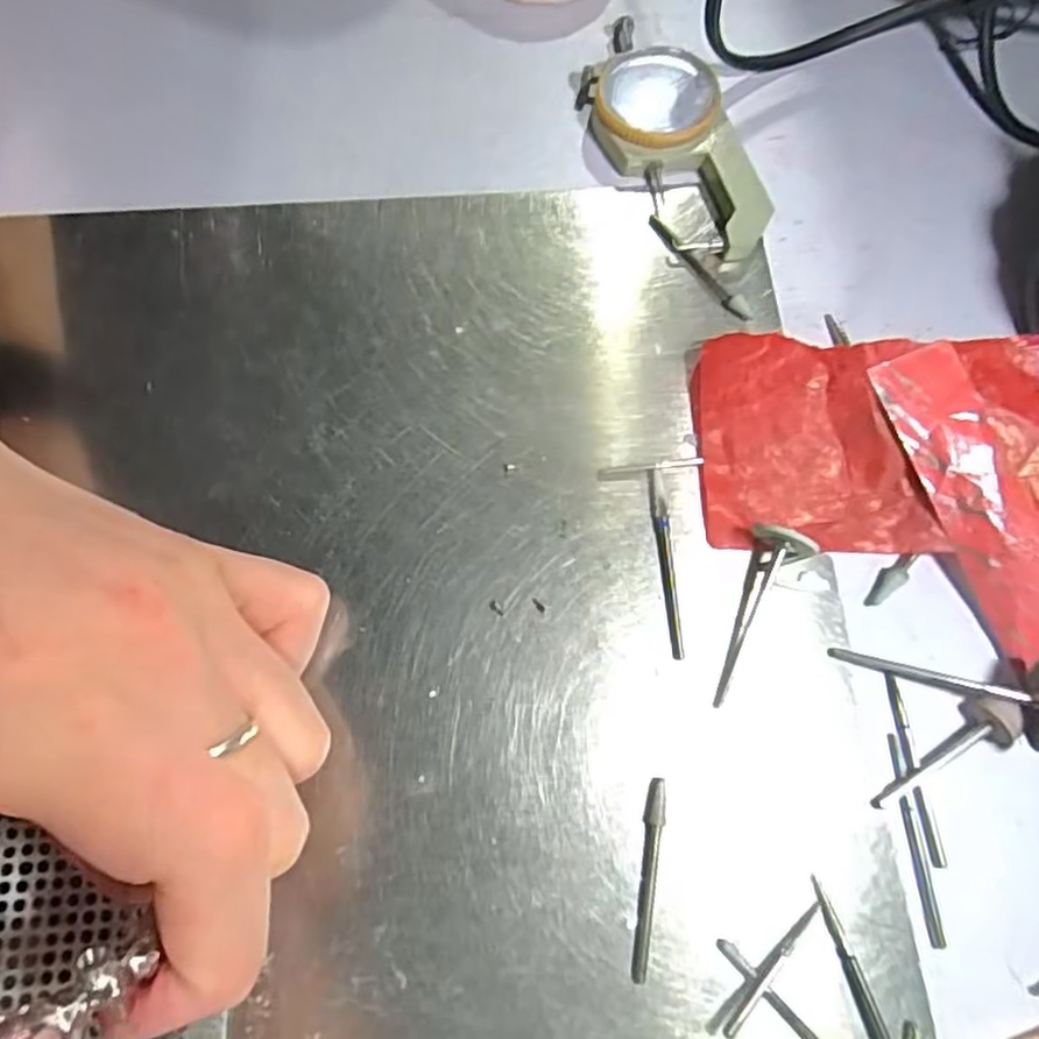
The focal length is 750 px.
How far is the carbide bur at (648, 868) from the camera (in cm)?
16.7
